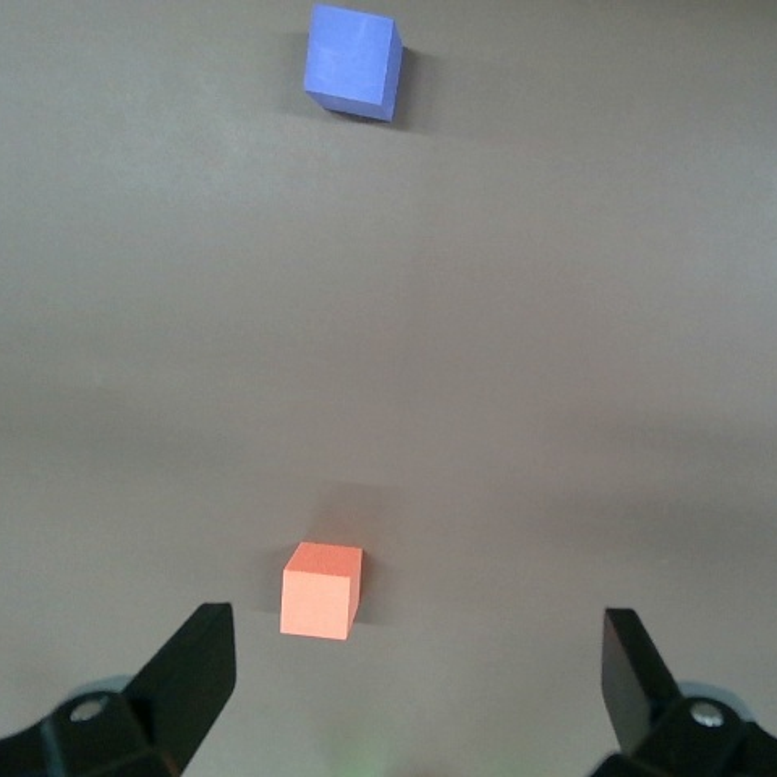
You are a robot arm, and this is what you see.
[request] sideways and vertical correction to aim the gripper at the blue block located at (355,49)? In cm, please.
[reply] left by 7 / up by 27
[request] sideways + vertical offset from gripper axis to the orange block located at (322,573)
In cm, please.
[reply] left by 11 / down by 15
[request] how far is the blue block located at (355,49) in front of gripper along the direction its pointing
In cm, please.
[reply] 33
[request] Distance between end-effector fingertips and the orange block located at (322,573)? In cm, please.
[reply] 42
